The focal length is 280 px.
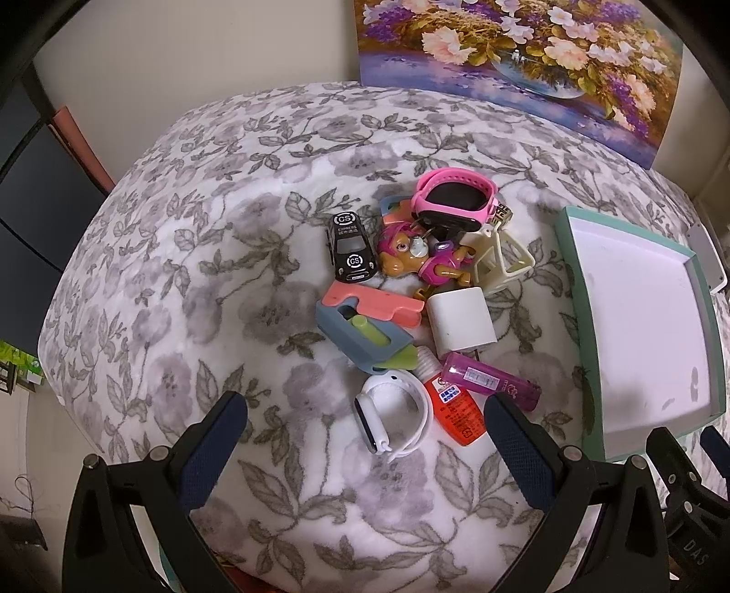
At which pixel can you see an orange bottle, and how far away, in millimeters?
[456,413], 161 millimeters

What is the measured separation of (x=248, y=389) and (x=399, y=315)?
0.128 metres

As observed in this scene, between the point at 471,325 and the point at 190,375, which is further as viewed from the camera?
the point at 190,375

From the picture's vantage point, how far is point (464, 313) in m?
0.180

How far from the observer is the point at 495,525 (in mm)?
140

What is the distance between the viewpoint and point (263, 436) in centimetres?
18.3

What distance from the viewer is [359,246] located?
20.4 centimetres

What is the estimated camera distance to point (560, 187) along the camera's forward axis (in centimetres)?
24.9

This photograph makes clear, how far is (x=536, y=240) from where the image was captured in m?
0.224

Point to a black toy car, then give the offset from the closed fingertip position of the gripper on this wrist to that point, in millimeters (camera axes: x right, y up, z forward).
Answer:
[350, 247], offset (-10, 84, 73)

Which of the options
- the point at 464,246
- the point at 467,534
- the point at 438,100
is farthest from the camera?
the point at 438,100

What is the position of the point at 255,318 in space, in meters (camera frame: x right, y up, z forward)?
(-0.090, -0.004, 0.221)

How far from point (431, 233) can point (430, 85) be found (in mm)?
360

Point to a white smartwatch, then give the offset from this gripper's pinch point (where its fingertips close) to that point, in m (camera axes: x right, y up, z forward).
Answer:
(393, 418), offset (0.021, -0.037, 0.051)

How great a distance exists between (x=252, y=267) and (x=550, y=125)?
49.4 cm

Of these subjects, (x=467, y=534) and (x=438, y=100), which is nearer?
(x=467, y=534)

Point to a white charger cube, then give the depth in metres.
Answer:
(461, 322), 0.177 metres

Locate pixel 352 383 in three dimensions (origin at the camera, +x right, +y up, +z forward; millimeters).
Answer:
(-8, -50, 193)

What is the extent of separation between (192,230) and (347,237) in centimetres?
20.3

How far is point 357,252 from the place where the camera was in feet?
0.664

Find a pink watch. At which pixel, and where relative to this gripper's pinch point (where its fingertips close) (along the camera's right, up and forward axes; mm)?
(454,201), offset (67, 117, 56)

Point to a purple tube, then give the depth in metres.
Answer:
[491,381], 0.163 metres

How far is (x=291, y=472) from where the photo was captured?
171mm
